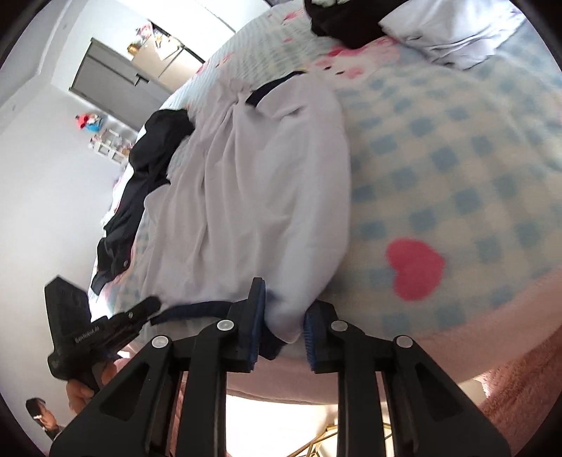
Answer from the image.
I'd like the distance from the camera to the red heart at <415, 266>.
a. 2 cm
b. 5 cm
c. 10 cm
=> c
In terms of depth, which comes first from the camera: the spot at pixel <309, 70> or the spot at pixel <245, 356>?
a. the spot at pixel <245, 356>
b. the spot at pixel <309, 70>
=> a
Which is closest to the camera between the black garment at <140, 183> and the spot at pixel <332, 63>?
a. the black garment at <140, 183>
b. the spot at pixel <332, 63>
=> b
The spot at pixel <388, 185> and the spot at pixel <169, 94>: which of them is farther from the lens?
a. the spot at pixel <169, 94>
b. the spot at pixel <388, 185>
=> a
